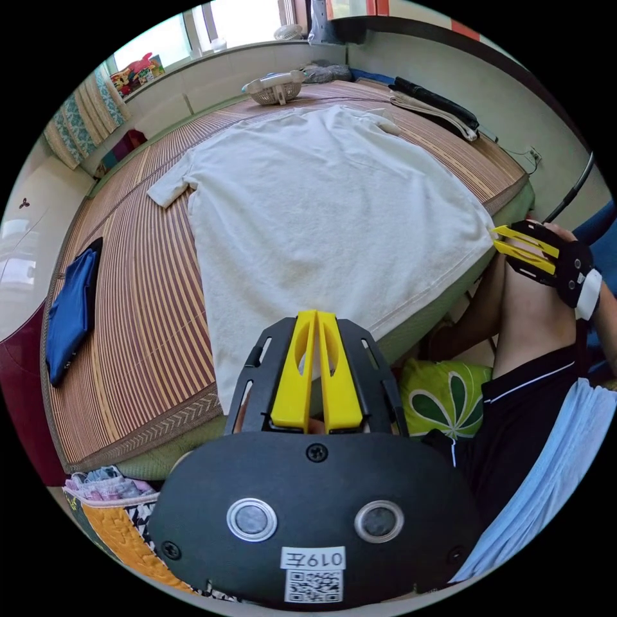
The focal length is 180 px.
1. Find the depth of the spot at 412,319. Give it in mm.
245 mm
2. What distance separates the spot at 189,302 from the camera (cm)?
23.1 cm
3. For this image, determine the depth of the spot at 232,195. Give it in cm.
26.1 cm
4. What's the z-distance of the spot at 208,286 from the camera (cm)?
22.3 cm
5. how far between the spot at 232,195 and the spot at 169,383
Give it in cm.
32.3 cm
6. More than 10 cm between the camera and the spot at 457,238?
Yes
